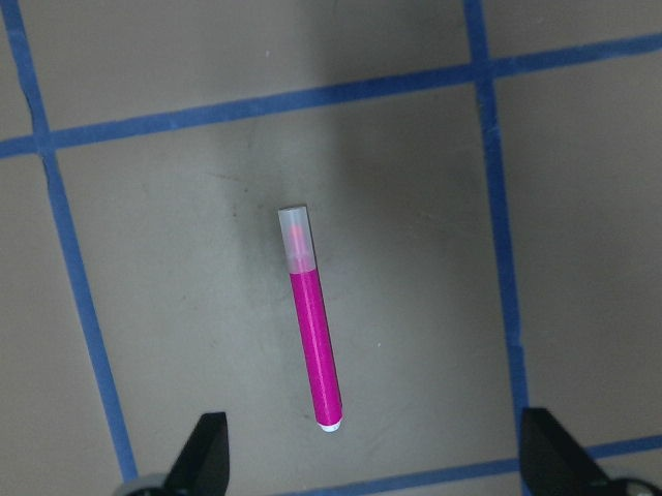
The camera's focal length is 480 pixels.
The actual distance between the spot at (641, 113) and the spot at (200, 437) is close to 0.261 m.
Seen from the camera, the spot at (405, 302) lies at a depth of 0.271 m.
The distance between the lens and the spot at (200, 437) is 0.129 m.
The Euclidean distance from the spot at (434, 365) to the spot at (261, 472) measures 0.125 m.
